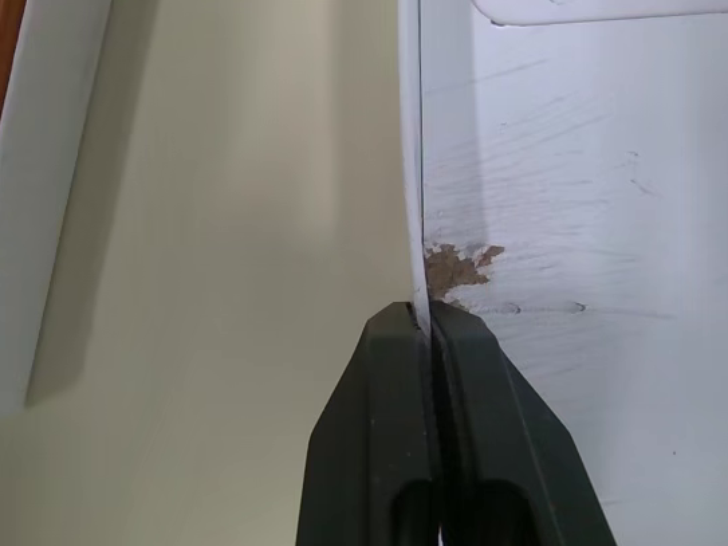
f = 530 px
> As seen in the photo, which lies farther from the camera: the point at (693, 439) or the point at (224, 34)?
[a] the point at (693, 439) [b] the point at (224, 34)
b
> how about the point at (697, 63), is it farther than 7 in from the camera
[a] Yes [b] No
b
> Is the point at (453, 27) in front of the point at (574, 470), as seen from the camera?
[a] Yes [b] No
b
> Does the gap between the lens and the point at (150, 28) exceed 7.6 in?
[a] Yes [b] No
b
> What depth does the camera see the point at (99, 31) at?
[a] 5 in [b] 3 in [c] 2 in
a
